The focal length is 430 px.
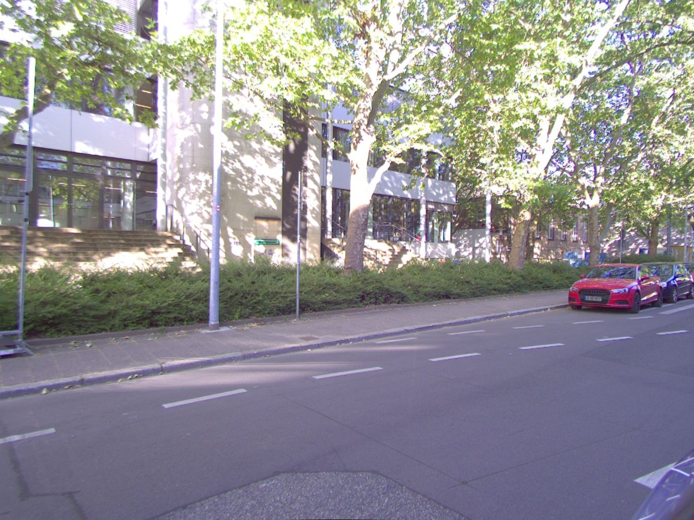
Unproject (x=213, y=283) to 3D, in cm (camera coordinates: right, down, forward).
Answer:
(-257, 42, 820)

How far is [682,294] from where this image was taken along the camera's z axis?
52.5 feet

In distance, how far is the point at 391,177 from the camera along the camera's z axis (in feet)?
98.7

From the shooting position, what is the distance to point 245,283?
9613mm

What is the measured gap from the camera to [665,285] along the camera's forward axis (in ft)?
47.9

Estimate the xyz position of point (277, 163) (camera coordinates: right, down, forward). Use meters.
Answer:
(-3.03, -4.03, 18.55)

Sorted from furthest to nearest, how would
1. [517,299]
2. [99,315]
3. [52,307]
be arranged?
1. [517,299]
2. [99,315]
3. [52,307]

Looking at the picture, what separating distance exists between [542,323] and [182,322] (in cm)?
800

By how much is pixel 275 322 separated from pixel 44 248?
8.56m

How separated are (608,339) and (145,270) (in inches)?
367

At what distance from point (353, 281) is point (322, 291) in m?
1.10

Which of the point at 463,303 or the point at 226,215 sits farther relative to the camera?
the point at 226,215

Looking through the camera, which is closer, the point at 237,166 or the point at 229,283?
the point at 229,283

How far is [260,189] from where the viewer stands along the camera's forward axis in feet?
59.3

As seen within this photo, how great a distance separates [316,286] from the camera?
10581 mm

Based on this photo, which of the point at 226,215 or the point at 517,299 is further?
the point at 226,215

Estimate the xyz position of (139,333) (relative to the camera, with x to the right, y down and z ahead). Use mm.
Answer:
(-3665, 1244, 7522)

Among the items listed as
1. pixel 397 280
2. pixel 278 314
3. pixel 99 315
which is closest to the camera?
pixel 99 315

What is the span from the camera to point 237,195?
17382mm

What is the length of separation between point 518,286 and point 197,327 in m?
12.4

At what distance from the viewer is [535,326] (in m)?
9.75

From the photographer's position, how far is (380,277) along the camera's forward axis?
11785 mm

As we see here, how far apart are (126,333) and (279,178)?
481 inches
